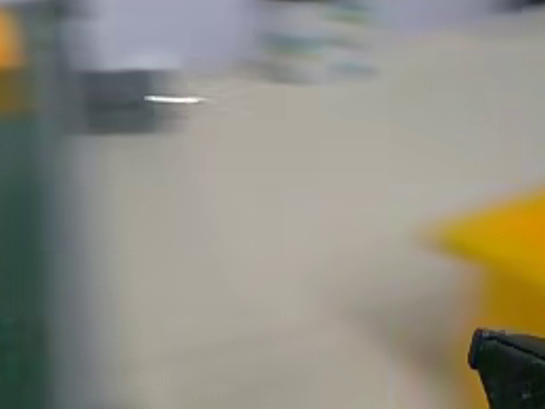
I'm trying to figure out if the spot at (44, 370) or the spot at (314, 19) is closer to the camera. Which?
spot at (44, 370)

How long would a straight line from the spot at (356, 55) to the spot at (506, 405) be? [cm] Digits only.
60.3

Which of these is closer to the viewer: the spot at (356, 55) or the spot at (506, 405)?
spot at (506, 405)

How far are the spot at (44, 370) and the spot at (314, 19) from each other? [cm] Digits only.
51.1

